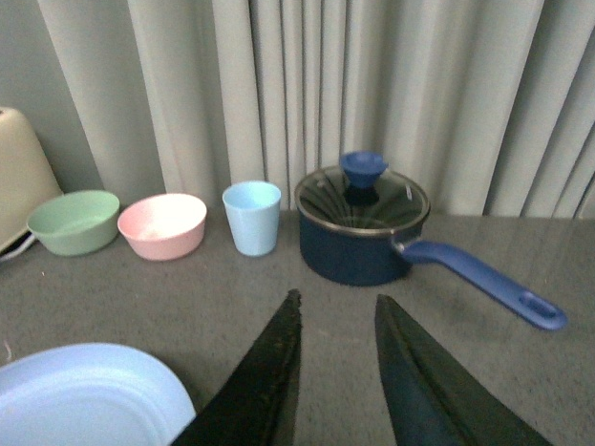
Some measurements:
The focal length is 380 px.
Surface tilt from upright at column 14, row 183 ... 4 deg
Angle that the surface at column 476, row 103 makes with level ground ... 85 deg
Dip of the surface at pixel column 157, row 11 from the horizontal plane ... 89 deg
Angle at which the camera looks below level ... 31 deg
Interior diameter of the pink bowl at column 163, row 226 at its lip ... 110 mm
